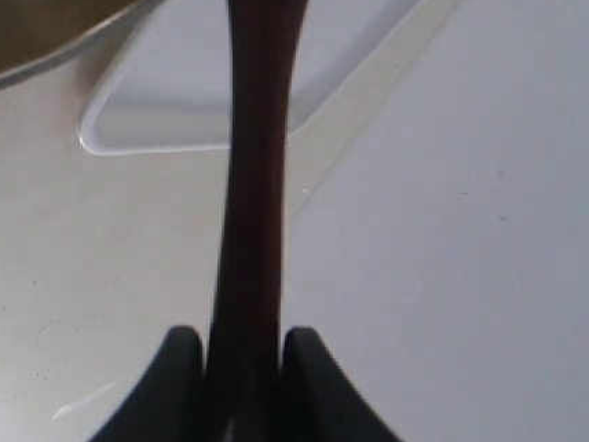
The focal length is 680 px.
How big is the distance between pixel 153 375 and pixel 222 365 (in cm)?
1.2

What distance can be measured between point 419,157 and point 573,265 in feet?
0.427

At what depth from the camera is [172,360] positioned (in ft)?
0.332

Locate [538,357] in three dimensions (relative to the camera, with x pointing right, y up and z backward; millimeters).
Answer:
(174, -97, -509)

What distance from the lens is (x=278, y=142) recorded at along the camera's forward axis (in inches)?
4.04

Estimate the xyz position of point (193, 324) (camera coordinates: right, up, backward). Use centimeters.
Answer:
(-11.3, -11.6, -75.8)

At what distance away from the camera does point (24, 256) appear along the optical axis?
336 mm

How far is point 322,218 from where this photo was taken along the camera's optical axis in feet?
2.030

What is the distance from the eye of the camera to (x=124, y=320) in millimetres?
559

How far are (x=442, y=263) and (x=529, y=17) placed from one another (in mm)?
197

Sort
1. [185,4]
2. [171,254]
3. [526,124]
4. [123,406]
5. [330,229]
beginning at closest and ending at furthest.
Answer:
[123,406], [185,4], [526,124], [171,254], [330,229]

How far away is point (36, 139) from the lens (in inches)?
10.20

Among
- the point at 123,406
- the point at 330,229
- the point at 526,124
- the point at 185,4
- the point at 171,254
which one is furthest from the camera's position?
the point at 330,229

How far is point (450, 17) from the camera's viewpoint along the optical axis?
0.465 m

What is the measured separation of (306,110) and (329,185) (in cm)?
19.1

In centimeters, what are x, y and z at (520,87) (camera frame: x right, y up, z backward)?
(14.5, 8.6, -44.9)

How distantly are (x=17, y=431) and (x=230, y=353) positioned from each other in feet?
1.951

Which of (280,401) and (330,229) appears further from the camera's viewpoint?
(330,229)

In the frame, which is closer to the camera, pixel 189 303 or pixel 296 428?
pixel 296 428

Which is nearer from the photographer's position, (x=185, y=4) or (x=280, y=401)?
(x=280, y=401)

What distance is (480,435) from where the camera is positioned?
570 millimetres

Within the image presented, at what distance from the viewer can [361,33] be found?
0.384 meters

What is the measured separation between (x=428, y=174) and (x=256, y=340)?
43.5 cm
